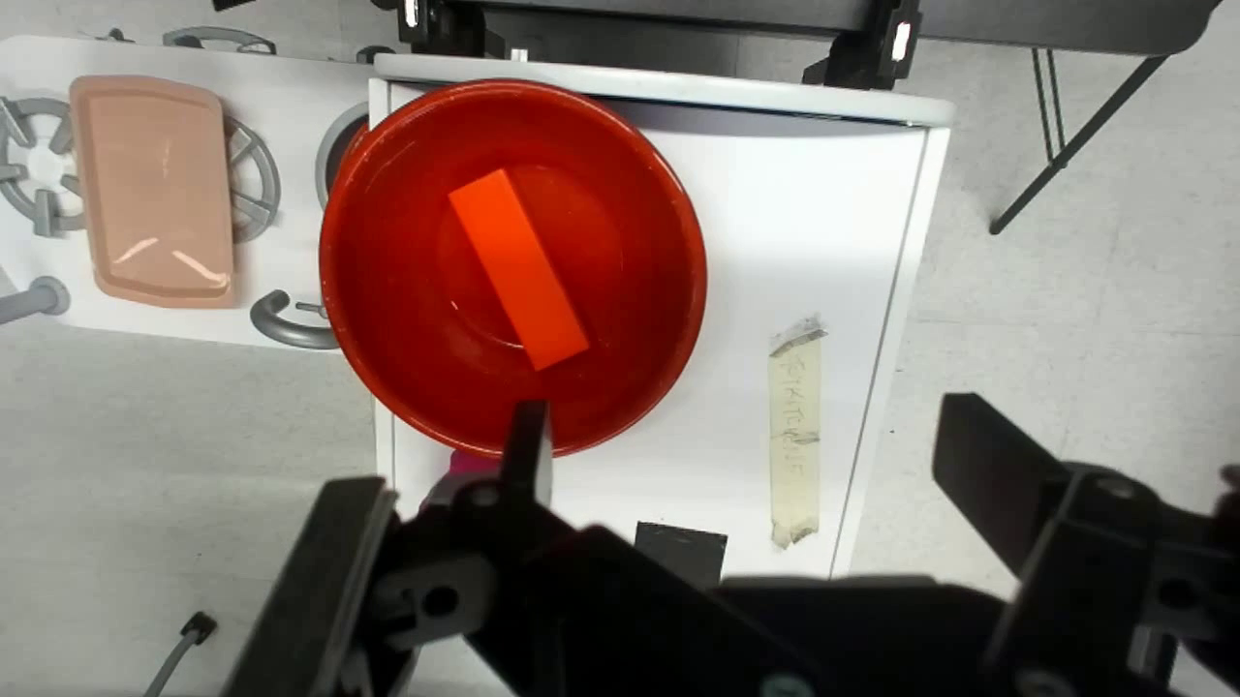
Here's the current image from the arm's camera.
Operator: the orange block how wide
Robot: 2.8 cm
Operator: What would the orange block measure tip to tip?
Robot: 8.9 cm
